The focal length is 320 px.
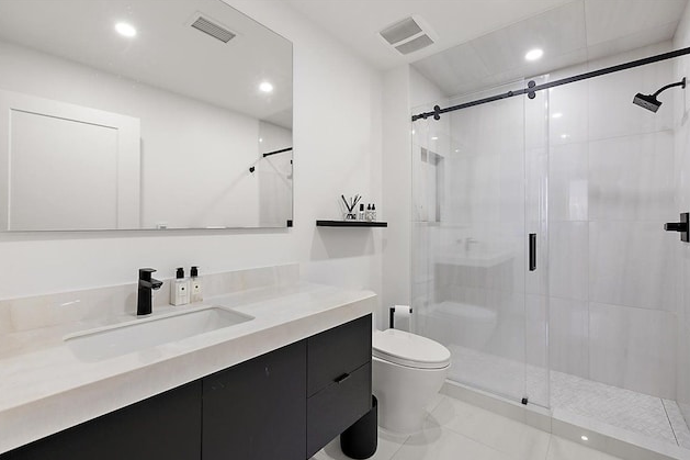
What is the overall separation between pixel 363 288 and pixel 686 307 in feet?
6.09

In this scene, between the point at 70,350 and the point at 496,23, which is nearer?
the point at 70,350

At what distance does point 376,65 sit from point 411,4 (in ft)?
2.16

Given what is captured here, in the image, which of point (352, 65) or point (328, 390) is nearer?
point (328, 390)

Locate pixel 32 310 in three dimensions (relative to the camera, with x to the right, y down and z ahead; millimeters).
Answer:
(-961, 246, 989)

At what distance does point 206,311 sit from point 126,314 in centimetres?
26

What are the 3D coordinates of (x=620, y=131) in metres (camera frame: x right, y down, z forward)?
(1.95, -0.70, 2.30)

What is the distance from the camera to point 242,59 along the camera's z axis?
5.29 feet

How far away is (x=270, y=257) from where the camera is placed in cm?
171

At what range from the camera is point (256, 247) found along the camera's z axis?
1.65m

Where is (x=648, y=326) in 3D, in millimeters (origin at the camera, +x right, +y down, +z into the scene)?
(2068, 658, 2217)

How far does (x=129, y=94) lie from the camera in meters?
1.23

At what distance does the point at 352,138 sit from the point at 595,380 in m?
2.49

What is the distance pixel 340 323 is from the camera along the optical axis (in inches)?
48.2

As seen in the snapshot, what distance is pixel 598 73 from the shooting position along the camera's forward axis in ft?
5.95

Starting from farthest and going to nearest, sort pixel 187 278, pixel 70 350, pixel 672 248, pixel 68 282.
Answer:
pixel 672 248 → pixel 187 278 → pixel 68 282 → pixel 70 350

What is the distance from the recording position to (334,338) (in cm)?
121

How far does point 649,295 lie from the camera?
7.25 ft

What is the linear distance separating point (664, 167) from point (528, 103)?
1.05 m

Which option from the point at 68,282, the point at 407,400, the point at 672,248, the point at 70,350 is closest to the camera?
the point at 70,350

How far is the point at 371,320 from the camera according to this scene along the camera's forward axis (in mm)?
1409

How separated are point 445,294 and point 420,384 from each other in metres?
0.85
